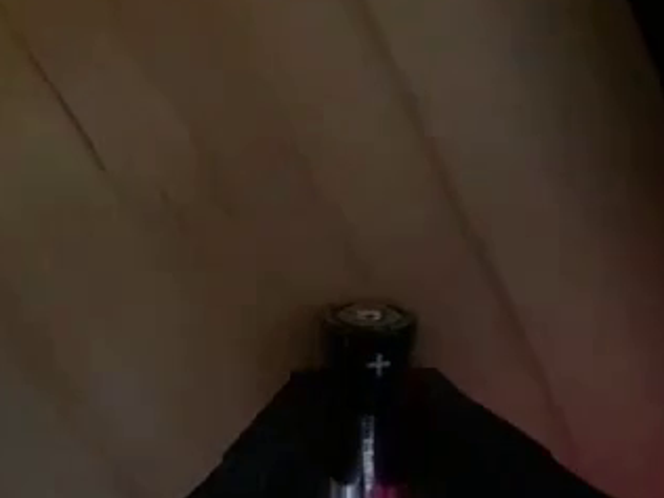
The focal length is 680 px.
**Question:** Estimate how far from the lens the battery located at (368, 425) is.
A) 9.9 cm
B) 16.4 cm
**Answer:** A)

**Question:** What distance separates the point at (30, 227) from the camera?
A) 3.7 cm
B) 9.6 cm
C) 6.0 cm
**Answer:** B)

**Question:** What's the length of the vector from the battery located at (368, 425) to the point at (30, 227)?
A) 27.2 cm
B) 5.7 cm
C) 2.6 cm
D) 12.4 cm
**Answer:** B)

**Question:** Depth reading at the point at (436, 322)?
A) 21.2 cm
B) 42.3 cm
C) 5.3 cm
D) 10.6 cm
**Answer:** D)

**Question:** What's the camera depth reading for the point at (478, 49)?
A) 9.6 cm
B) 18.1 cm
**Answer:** A)

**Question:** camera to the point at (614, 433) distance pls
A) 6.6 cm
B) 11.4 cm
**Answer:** B)

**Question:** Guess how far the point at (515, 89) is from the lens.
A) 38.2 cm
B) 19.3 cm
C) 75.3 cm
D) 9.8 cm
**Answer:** D)

